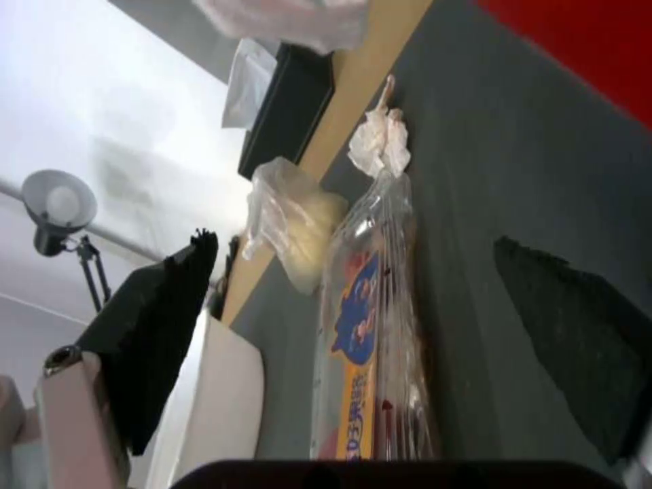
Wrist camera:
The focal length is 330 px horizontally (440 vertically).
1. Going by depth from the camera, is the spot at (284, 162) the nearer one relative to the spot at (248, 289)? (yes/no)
Yes
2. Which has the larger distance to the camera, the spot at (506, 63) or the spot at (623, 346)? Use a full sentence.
Seen from the camera, of the spot at (506, 63) and the spot at (623, 346) the further one is the spot at (506, 63).
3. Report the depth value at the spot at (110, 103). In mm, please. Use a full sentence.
Measured from the camera, the spot at (110, 103) is 751 mm away.
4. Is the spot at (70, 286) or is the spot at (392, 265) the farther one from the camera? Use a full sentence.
Between the spot at (70, 286) and the spot at (392, 265), the object deeper in the scene is the spot at (70, 286).
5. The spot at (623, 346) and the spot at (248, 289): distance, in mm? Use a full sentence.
The distance separating the spot at (623, 346) and the spot at (248, 289) is roughly 656 mm.
